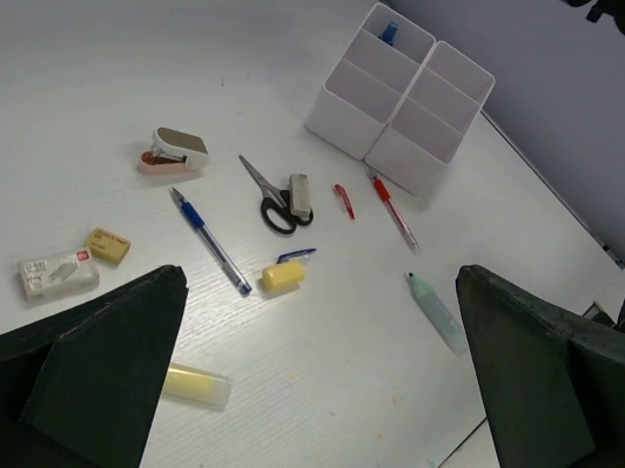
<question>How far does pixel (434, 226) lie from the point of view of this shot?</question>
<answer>23.5 in.</answer>
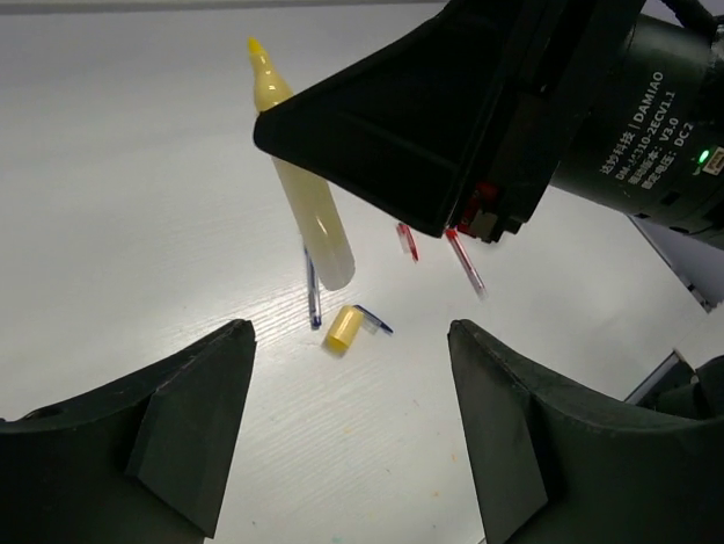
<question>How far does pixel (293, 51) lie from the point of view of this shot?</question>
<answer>24.2 in.</answer>
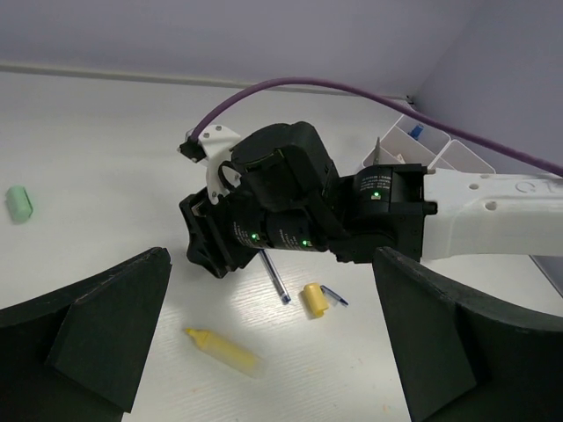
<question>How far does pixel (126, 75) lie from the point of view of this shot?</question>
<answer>24.8 in.</answer>
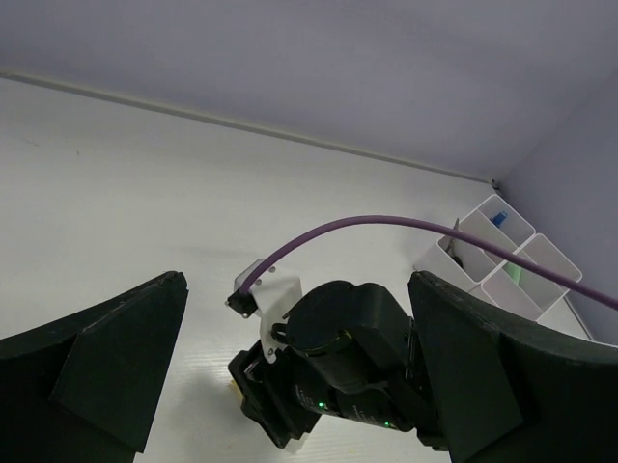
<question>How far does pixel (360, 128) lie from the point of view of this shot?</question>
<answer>31.6 in.</answer>
